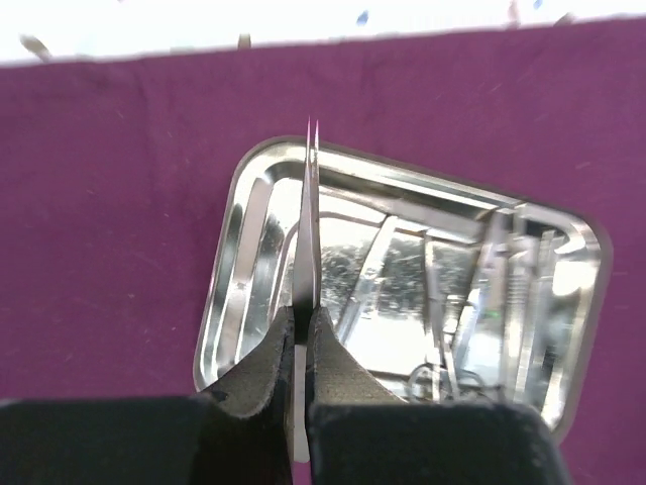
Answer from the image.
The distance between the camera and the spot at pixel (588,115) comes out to 26 centimeters.
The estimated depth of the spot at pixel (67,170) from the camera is 21 centimeters.
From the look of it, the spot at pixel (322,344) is 10 centimeters from the camera.
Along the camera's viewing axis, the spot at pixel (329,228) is 23 centimeters out.
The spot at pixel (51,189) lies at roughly 21 centimeters from the camera.
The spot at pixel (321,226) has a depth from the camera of 23 centimeters.
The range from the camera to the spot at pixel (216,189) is 22 centimeters.
